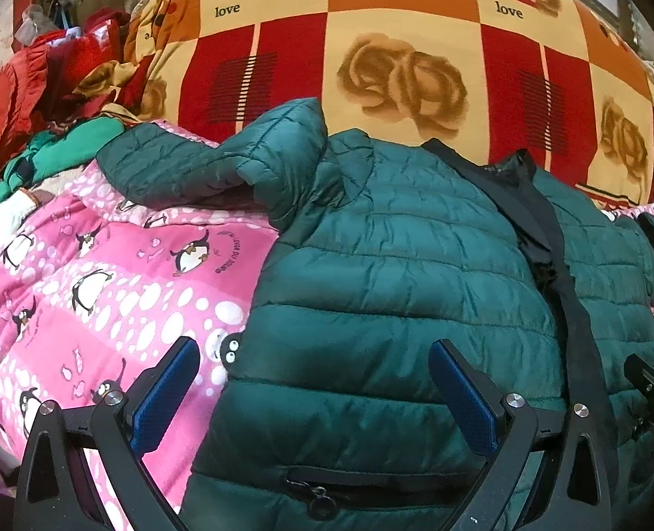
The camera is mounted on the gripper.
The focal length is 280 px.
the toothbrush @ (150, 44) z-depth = Toothbrush not found.
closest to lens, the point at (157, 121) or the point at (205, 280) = The point at (205, 280).
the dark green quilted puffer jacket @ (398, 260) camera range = 18.5 centimeters.
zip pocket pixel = (344, 489)
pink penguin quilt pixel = (93, 297)
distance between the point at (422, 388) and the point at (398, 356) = 2.2 centimeters.
